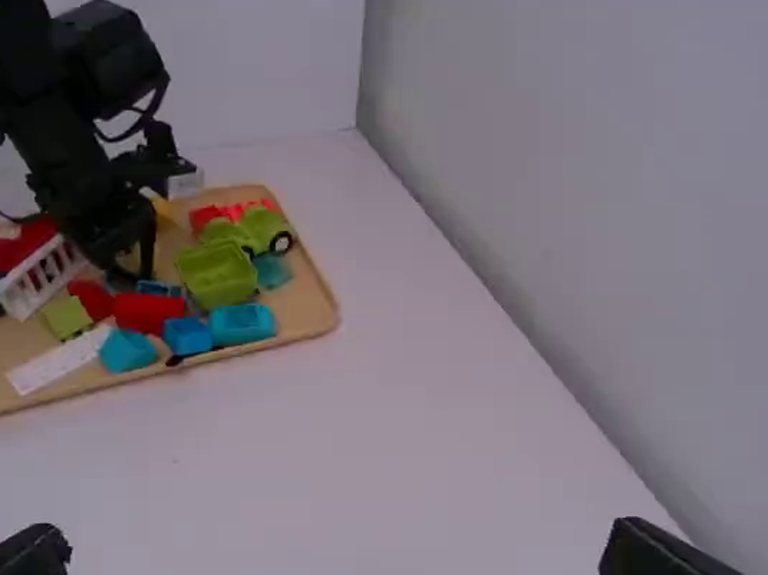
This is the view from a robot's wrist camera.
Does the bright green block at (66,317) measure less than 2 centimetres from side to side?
no
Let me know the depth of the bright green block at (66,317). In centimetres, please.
50.0 centimetres
